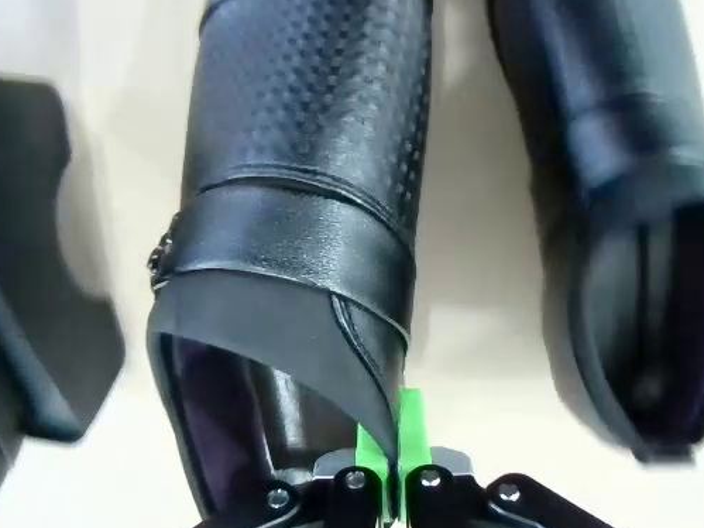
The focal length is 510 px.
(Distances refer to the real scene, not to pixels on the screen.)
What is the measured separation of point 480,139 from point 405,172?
0.10 meters

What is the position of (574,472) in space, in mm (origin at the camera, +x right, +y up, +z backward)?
(135, -128, -276)

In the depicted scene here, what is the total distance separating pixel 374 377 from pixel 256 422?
5.3cm

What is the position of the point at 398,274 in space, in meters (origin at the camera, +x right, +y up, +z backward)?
(0.011, -0.002, -0.120)

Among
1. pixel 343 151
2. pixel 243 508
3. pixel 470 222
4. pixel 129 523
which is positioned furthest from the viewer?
pixel 129 523

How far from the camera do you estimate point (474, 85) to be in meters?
0.21

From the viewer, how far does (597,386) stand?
0.515 ft

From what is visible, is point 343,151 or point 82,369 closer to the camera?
point 343,151

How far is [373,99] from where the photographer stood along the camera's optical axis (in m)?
0.12

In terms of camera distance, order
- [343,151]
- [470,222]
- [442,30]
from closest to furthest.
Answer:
1. [343,151]
2. [442,30]
3. [470,222]

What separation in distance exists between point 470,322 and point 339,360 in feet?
0.51

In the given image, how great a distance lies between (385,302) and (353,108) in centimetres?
4.7

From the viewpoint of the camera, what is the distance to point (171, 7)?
8.22 inches

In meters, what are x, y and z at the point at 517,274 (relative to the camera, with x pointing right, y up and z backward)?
(0.079, -0.005, -0.236)

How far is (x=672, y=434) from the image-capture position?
16.1 centimetres

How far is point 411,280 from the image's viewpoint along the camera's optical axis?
129 mm

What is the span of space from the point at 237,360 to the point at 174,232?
42 millimetres

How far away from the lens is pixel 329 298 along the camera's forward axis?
10.6cm

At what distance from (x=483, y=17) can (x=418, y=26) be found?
0.08 metres

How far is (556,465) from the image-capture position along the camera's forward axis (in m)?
0.28

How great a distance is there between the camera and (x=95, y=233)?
253 mm

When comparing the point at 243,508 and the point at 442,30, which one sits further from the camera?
the point at 442,30

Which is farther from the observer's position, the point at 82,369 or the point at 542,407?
the point at 542,407
